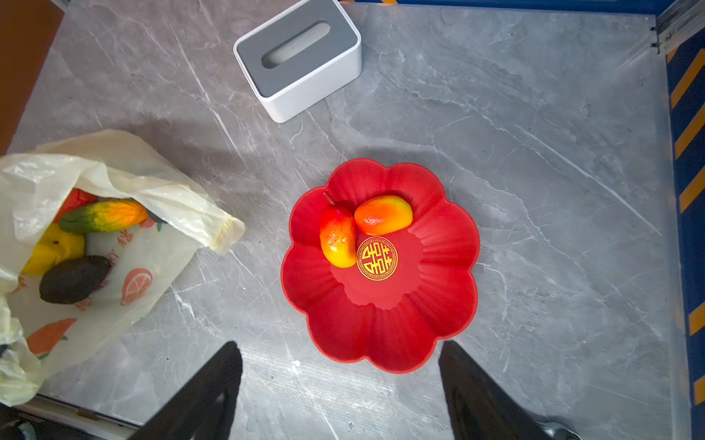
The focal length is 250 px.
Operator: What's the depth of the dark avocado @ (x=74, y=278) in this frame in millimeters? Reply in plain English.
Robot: Estimated at 362 millimeters.
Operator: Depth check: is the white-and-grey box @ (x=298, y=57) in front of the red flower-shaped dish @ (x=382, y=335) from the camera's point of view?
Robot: Nope.
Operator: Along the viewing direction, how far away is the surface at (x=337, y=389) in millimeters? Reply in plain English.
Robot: Looks like 339 millimeters.
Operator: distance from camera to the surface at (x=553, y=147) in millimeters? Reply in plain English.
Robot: 371 millimeters or so.
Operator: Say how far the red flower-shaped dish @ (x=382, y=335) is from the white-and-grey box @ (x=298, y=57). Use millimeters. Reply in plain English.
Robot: They're about 394 millimeters apart.
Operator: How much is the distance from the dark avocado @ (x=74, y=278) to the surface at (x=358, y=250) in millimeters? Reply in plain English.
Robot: Close to 418 millimeters.
